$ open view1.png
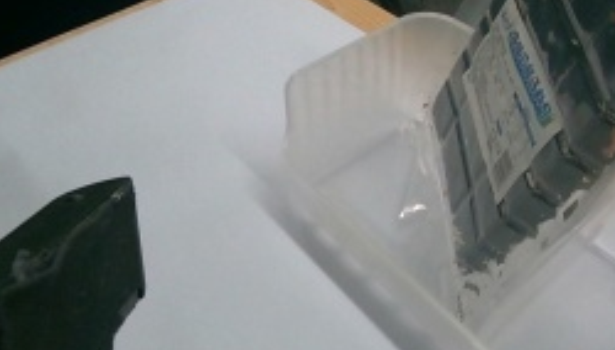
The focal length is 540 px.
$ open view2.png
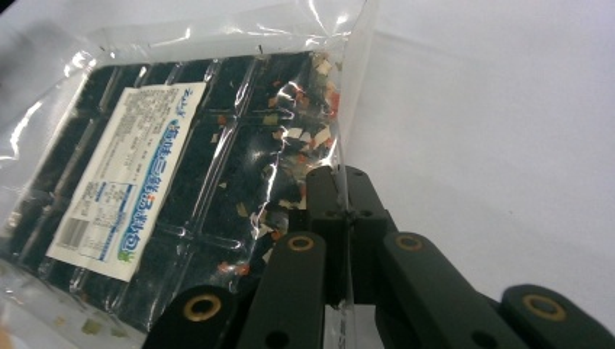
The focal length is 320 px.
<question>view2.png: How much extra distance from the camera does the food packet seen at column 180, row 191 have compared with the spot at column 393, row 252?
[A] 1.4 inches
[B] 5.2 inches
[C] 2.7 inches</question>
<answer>C</answer>
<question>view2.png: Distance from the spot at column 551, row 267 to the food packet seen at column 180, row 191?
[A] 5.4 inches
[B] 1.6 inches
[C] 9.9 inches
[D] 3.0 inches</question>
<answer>A</answer>
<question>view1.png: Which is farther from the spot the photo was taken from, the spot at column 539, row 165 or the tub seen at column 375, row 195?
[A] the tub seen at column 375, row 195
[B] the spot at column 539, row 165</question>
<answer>A</answer>
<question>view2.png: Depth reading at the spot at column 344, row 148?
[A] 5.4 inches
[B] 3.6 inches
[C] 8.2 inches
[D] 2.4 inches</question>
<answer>A</answer>
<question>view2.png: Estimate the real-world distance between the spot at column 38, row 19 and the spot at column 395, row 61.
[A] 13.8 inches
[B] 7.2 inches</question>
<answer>A</answer>
